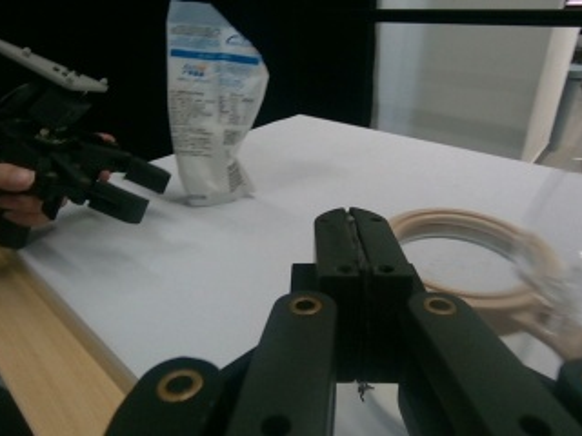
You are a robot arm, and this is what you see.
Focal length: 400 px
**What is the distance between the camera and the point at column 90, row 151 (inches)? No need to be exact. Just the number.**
14

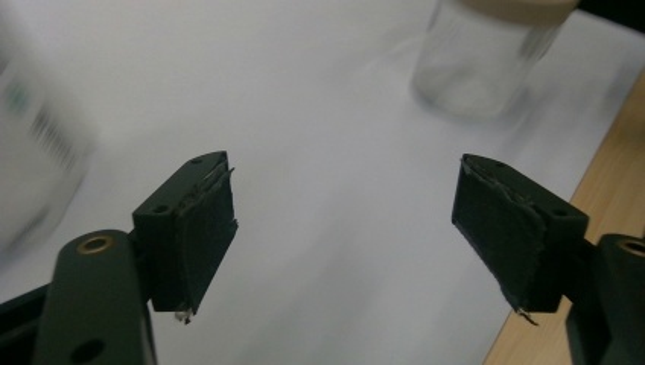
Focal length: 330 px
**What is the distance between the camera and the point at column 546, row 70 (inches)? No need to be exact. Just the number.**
12

